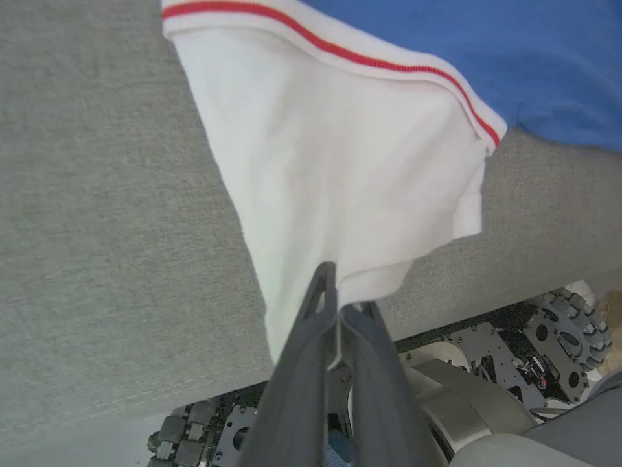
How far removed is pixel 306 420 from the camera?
0.058m

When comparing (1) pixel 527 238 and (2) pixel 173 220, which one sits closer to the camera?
(2) pixel 173 220

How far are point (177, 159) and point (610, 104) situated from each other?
25.2 cm

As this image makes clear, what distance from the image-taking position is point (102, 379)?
0.481 feet

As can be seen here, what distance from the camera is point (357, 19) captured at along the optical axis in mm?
129

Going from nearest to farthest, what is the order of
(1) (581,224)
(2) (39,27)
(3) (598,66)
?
(2) (39,27), (3) (598,66), (1) (581,224)

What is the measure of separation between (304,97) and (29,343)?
14.3 cm

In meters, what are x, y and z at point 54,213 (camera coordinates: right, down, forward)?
(-0.090, -0.007, 0.121)

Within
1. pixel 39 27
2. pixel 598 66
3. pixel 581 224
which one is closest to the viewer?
pixel 39 27

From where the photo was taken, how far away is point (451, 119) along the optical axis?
143mm

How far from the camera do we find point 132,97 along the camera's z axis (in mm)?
124

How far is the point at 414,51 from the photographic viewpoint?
136mm

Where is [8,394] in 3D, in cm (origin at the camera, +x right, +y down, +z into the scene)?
(-12.1, 6.5, 13.7)

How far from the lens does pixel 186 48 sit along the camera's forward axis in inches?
4.61

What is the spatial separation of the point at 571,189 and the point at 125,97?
26.7 centimetres

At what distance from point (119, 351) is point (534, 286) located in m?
0.262

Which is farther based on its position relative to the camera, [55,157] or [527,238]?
[527,238]

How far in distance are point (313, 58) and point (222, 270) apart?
96mm

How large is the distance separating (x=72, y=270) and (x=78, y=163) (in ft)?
0.129

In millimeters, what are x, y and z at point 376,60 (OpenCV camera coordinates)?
(28, -74, 131)

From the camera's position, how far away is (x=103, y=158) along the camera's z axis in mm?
123

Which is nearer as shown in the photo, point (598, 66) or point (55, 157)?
point (55, 157)

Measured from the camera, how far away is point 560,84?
0.163 meters
